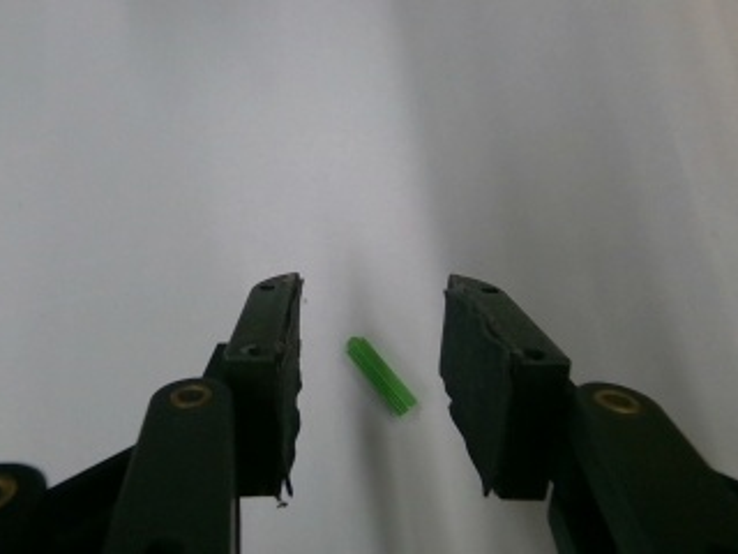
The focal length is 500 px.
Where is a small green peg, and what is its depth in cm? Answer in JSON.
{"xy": [381, 375], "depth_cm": 14.3}
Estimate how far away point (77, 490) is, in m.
0.063
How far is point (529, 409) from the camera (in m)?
0.073
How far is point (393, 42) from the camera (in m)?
0.174
